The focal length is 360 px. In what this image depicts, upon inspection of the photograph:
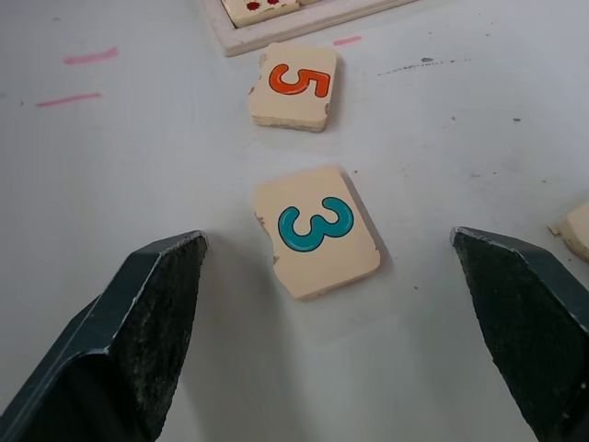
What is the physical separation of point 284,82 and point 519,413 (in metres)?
0.115

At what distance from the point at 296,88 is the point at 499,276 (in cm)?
8.5

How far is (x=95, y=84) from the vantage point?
0.434 feet

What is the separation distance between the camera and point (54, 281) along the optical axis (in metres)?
0.100

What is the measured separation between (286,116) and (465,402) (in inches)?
3.71

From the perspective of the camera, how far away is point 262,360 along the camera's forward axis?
3.55 inches

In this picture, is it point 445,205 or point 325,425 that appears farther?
point 445,205

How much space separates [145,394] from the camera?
63 mm

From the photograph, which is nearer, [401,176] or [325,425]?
[325,425]

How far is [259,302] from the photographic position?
0.097 meters

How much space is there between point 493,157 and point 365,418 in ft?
0.286

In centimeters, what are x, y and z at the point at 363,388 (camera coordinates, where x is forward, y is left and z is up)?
(8.7, -1.7, -4.1)

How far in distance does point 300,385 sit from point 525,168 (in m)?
0.094

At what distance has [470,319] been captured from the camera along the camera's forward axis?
3.63 inches

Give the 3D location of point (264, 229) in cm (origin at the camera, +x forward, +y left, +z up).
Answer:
(10.4, 0.8, -0.3)

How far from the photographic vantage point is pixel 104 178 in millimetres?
114

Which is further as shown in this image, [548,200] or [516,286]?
[548,200]

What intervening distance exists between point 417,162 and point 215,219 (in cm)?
6.5

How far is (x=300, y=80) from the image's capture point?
0.125 m

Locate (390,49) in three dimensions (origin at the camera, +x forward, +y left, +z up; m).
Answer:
(0.135, -0.037, 0.064)

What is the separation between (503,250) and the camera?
0.077 metres

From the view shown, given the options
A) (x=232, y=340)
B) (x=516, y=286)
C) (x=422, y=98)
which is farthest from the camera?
(x=422, y=98)

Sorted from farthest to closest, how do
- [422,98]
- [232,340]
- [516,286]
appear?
1. [422,98]
2. [232,340]
3. [516,286]
